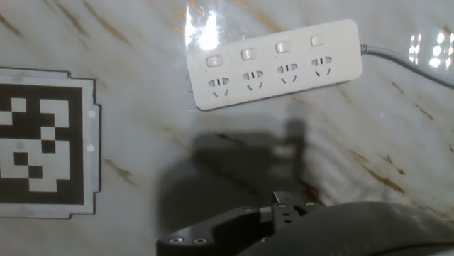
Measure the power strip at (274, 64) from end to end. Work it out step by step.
Actual size: about 20.7 cm
Opposite edges: (190, 82), (359, 47)
Size in pixels = sqrt((359 - 190)^2 + (82 - 47)^2) = 173 px
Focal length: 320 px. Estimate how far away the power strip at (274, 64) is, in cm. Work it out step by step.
Depth = focal length * actual size / size in pixels = 320 * 20.7 / 173 = 38.3 cm
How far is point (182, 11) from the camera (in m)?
0.394
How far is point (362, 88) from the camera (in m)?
0.425
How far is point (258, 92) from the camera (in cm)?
38.8
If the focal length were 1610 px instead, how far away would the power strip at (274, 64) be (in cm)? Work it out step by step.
Depth = focal length * actual size / size in pixels = 1610 * 20.7 / 173 = 192.6 cm
